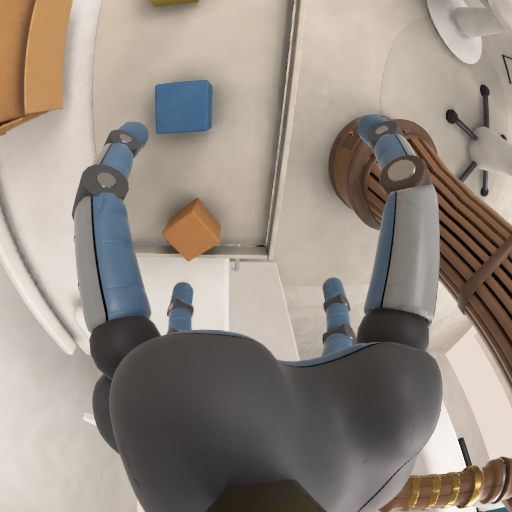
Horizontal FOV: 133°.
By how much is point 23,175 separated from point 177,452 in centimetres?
51.4

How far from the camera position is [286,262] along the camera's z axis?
1.460 metres

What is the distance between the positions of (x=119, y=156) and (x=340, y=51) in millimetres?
1245

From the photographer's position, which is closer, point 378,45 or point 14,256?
point 14,256

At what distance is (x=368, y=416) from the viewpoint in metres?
0.034

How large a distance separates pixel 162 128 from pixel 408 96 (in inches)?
54.97

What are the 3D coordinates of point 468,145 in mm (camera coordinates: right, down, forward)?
(1607, -836, 959)

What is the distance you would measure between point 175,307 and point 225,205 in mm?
181

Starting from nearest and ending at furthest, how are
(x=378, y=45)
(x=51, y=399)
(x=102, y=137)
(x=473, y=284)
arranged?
(x=102, y=137)
(x=473, y=284)
(x=378, y=45)
(x=51, y=399)

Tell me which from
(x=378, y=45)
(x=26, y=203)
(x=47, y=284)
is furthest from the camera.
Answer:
(x=378, y=45)

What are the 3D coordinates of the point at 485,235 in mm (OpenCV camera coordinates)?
(784, -70, 459)

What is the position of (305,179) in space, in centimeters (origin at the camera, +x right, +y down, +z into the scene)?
(26.8, -41.4, 112.8)

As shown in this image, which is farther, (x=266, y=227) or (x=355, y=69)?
(x=355, y=69)

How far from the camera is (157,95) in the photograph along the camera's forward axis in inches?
6.99

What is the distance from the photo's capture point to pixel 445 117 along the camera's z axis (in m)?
0.863

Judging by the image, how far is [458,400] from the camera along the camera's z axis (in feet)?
7.492

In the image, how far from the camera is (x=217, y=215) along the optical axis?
1.076ft

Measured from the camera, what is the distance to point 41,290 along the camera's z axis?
15.71 inches

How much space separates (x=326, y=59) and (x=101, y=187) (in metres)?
1.214

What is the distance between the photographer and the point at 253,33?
17.5 cm

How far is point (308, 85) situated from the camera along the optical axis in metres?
0.824

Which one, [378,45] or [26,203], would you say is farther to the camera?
[378,45]

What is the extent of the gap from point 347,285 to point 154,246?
1629mm
